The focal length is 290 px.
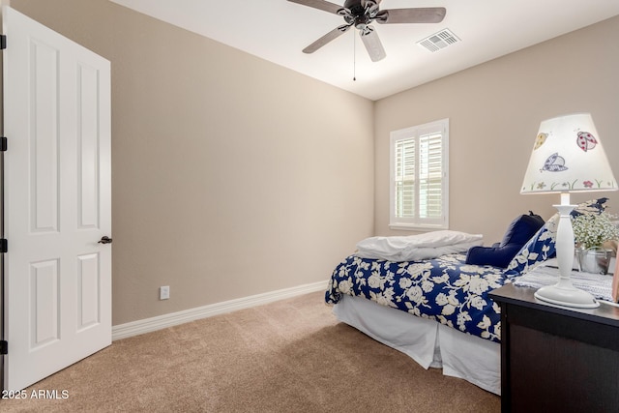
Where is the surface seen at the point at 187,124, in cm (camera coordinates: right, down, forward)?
(-121, -81, 286)

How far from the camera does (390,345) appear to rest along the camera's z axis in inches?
91.6

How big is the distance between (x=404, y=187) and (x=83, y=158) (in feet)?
12.2

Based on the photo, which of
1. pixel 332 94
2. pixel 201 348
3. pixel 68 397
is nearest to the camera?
pixel 68 397

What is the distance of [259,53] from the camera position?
3.27m

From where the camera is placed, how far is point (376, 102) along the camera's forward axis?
15.3 feet

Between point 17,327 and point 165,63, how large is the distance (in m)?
2.34

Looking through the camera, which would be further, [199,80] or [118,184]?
[199,80]

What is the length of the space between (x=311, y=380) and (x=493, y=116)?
3.39 meters

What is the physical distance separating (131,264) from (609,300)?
122 inches

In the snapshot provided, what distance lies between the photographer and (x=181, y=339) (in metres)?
2.48

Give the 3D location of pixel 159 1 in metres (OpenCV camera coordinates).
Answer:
(-1.27, -1.73, 2.45)

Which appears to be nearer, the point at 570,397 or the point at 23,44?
the point at 570,397

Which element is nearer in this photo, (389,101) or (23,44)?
(23,44)

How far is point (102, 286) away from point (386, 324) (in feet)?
7.44

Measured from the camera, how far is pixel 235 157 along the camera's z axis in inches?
125

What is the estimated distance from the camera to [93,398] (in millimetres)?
1705

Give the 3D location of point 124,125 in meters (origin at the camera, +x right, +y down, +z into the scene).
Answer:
(-1.61, -0.70, 2.51)

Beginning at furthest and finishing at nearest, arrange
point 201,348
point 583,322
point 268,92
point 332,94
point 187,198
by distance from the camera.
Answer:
point 332,94, point 268,92, point 187,198, point 201,348, point 583,322

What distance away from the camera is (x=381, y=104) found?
15.0 feet

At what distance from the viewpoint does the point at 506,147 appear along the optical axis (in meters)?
3.28

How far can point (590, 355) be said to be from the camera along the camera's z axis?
102 cm

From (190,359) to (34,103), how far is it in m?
2.03
